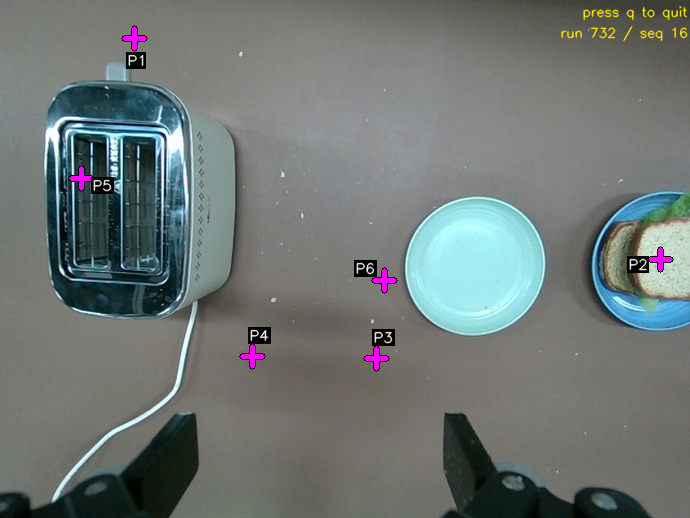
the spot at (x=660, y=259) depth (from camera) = 54.2 cm
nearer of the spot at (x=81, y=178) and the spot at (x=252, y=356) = the spot at (x=81, y=178)
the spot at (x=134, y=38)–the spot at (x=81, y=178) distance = 27.4 cm
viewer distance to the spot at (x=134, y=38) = 58.5 cm
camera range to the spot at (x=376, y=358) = 63.4 cm
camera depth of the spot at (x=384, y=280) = 61.9 cm
